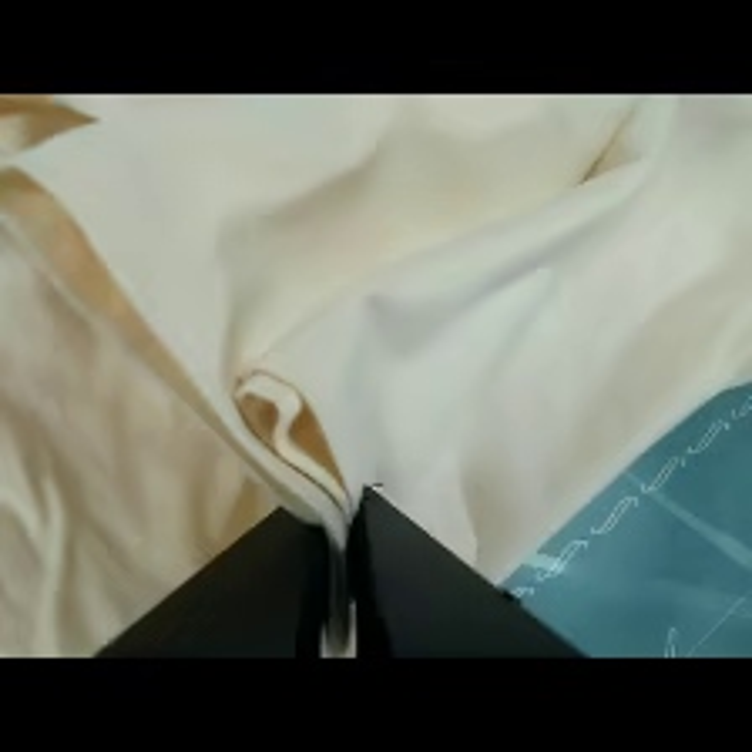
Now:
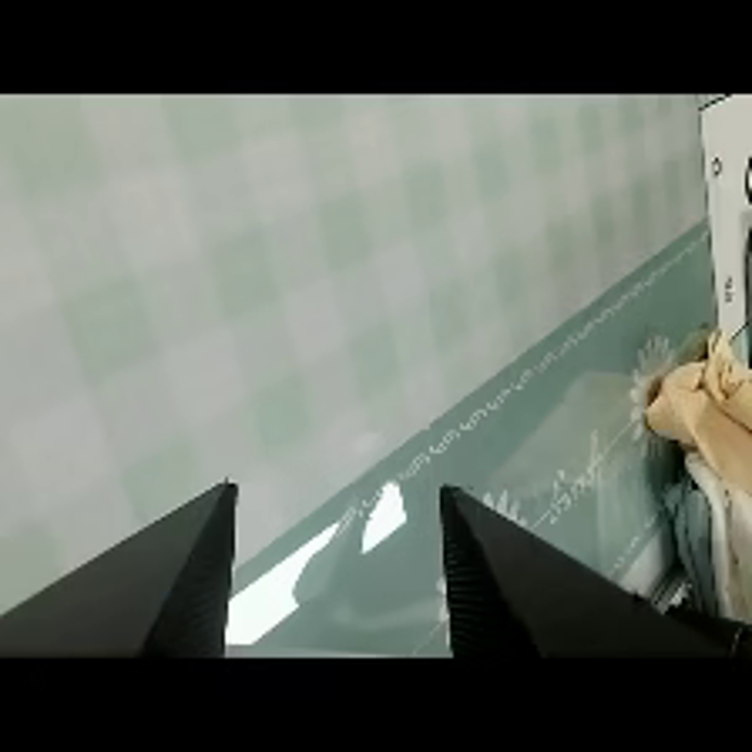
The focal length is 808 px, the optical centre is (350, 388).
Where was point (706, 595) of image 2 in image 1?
out of view
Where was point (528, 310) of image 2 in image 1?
out of view
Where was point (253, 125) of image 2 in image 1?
out of view
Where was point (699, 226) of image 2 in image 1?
out of view
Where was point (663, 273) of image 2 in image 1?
out of view
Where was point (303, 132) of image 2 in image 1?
out of view
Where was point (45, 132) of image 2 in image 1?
out of view
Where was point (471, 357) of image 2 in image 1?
out of view
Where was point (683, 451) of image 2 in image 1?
out of view
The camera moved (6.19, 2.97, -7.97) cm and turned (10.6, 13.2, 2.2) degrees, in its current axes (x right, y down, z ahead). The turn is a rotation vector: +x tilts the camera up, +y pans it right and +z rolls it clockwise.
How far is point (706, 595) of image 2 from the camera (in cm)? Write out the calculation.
Match in image 1: out of view, so can't triangulate
Depth by eye ≈ 81.0 cm
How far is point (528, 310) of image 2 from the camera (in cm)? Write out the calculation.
Match in image 1: out of view, so can't triangulate
Depth by eye ≈ 59.9 cm
